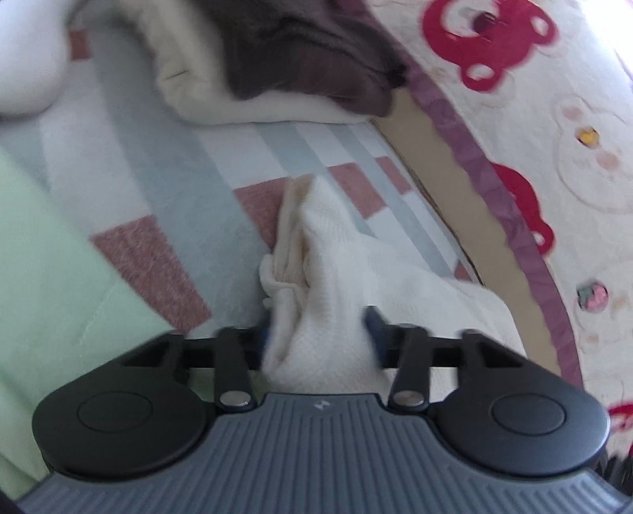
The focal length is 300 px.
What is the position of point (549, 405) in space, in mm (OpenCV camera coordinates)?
(55, 35, 48)

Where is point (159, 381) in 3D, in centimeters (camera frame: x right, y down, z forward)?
(-4.1, 3.1, 6.2)

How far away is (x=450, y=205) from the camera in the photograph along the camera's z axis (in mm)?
477

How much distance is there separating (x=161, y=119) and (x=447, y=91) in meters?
0.434

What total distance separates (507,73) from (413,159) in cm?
23.7

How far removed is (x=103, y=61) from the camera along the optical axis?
186mm

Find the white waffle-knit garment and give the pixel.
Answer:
(328,277)

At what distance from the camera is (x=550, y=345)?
1.422 feet

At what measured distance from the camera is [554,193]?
35.8cm

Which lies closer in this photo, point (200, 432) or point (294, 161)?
point (200, 432)

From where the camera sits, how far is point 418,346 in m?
0.089

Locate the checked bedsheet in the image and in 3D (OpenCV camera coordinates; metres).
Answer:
[158, 190], at (-0.108, -0.045, 0.173)

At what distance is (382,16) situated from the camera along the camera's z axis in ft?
1.268

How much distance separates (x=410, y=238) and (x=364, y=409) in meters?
0.333

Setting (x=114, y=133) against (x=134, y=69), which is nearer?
(x=114, y=133)

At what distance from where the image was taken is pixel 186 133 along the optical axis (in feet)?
0.688

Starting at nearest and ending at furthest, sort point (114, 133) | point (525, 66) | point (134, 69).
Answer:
point (114, 133) → point (134, 69) → point (525, 66)

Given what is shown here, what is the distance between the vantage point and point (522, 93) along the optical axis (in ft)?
1.099

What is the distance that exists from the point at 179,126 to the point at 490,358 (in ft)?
0.843
